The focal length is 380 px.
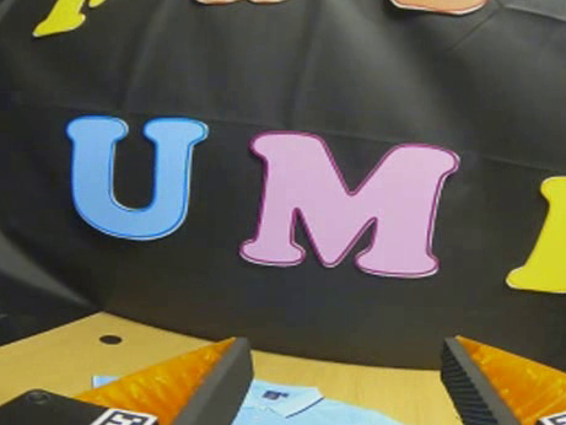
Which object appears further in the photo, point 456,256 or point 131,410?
point 456,256

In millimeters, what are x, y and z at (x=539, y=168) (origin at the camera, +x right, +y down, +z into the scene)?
(461, -91, 553)

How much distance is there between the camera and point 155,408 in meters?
0.088

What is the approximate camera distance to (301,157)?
640mm

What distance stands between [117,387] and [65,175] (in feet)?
2.585

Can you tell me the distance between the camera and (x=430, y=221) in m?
0.627

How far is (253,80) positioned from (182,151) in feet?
0.657

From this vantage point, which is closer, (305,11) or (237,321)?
(305,11)

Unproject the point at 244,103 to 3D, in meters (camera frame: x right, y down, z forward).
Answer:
(-0.073, -0.218, 0.638)

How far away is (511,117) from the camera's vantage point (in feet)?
1.776

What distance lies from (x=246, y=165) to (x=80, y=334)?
25.18 inches

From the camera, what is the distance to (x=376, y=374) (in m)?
0.807

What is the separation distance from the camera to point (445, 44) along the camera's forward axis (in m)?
0.536

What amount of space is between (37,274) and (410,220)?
33.69 inches

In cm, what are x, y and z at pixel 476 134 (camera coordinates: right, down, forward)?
(33.0, -15.5, 56.7)

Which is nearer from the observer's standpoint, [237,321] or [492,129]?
[492,129]

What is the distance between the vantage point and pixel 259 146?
0.649 m

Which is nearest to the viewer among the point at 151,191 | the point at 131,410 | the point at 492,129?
the point at 131,410

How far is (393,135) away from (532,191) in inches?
11.38

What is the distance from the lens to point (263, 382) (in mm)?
716

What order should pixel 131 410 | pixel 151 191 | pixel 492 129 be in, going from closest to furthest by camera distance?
pixel 131 410 → pixel 492 129 → pixel 151 191

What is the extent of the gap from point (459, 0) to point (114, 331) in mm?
1128

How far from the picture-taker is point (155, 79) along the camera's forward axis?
2.157ft
